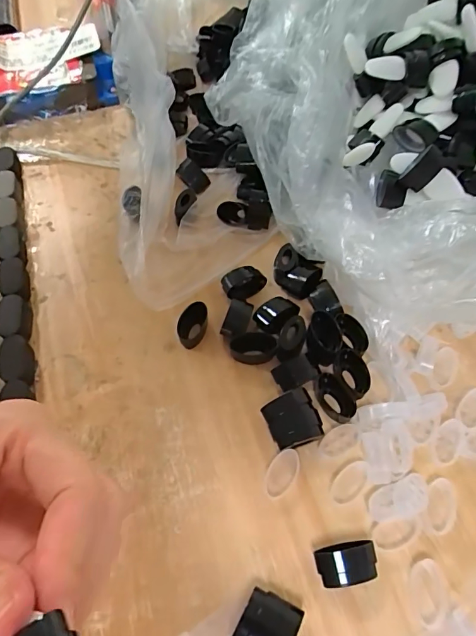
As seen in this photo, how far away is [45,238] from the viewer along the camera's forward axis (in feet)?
1.29

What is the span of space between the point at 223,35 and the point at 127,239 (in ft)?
1.03

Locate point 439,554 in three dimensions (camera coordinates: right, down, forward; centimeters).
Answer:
(11.9, 13.9, 25.4)

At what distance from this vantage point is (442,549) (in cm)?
25.5

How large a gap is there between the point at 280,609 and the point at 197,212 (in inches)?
11.75

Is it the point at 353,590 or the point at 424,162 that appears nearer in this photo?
the point at 353,590

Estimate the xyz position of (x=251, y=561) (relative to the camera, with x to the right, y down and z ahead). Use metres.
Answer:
(0.008, 0.144, 0.254)

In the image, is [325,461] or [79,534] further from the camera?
[325,461]

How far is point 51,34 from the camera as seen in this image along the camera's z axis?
506 millimetres

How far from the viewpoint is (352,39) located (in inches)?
14.98

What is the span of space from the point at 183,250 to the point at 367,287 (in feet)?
0.56

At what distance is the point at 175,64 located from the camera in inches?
19.78

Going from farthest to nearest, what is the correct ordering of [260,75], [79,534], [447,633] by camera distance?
[260,75] → [447,633] → [79,534]

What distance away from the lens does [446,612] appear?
23.8 cm

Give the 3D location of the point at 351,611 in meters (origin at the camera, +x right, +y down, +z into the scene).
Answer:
(0.064, 0.164, 0.241)

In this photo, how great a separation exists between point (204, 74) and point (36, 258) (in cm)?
31.0

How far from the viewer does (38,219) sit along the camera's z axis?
0.40m

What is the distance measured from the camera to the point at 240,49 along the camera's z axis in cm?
41.8

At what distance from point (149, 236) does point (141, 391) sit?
0.14 m

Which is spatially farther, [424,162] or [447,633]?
[424,162]

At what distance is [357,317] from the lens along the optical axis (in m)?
0.32

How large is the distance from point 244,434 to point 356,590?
111mm

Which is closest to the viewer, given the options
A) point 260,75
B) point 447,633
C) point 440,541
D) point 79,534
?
point 79,534
